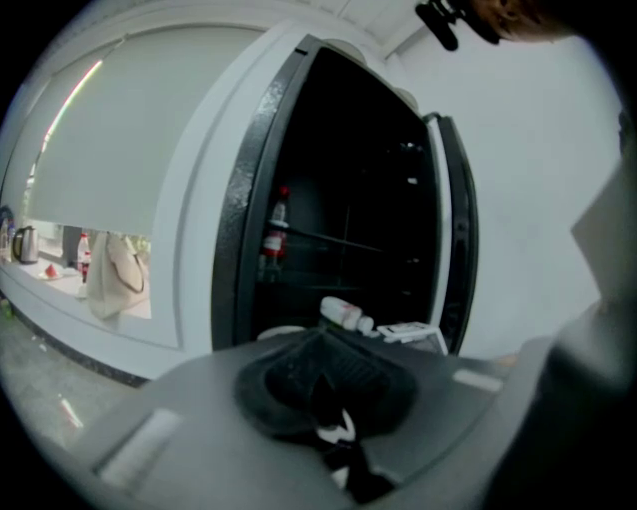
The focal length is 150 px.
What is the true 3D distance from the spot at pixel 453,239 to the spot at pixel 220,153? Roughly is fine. Going straight from the spot at pixel 453,239 to the spot at pixel 220,153 covers 687 mm.
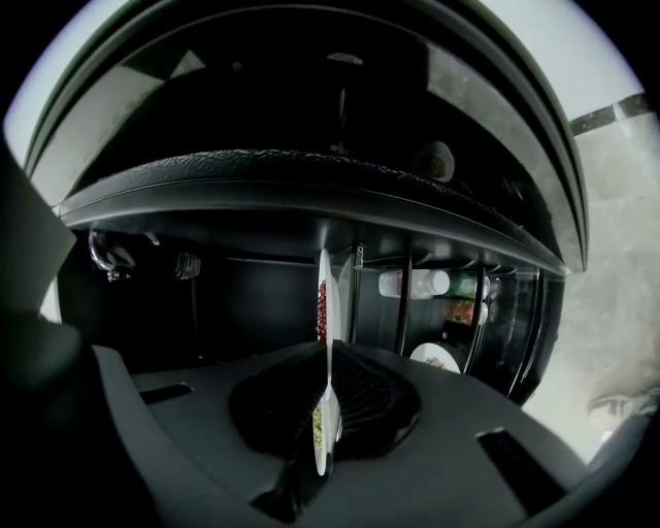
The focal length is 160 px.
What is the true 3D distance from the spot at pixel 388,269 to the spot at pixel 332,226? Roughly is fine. Going straight from the spot at pixel 388,269 to the spot at pixel 332,226 covers 305 mm.
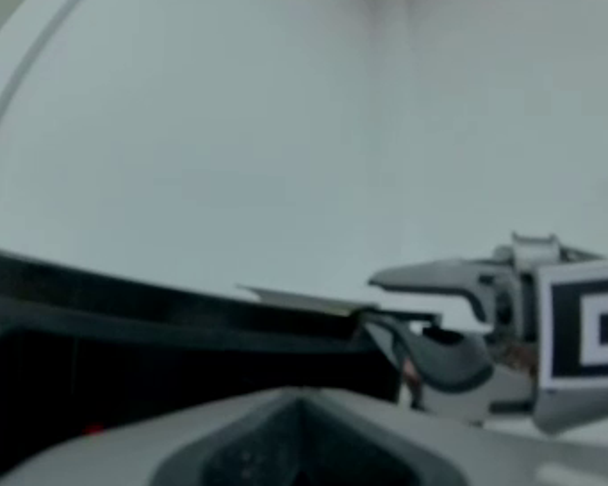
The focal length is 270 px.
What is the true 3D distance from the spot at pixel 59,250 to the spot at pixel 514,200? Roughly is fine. Going straight from the spot at pixel 59,250 to the spot at pixel 514,200 covers 919 mm.
